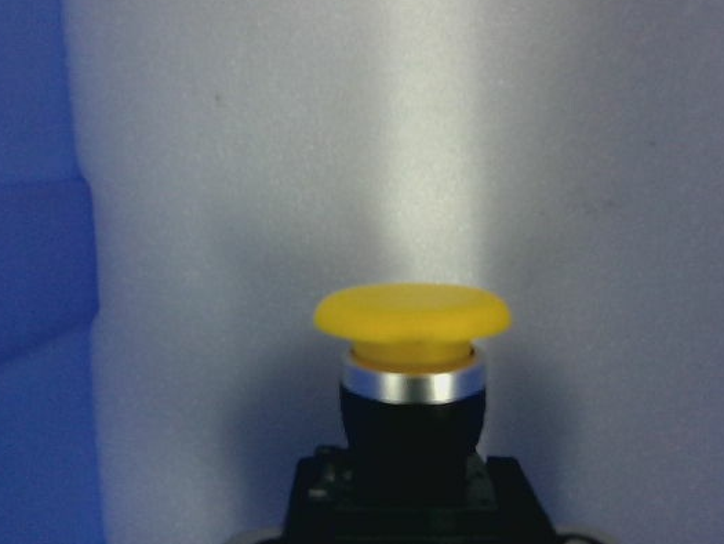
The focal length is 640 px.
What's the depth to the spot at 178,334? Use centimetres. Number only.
17.9
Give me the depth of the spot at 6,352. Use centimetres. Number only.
14.4
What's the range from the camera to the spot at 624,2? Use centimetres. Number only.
15.8
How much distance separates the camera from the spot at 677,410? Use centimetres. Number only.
17.7
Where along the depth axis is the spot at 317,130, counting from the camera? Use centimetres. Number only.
16.7
